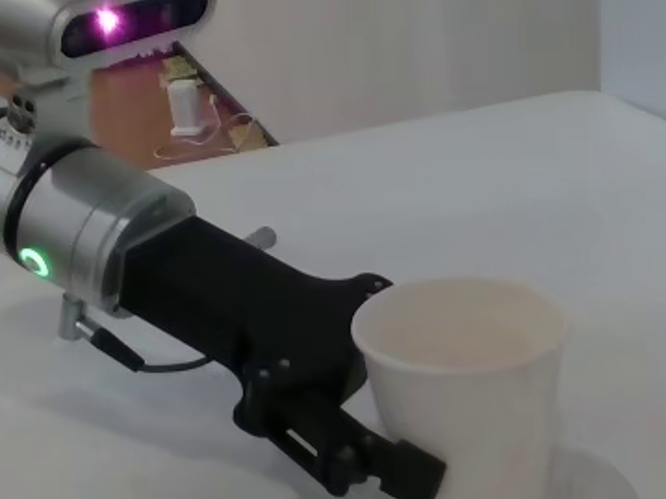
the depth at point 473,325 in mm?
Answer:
400
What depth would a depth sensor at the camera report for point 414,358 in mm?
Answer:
401
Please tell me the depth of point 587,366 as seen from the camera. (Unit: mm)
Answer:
507
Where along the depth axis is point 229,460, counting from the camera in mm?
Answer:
470
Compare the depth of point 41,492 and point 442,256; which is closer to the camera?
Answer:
point 41,492
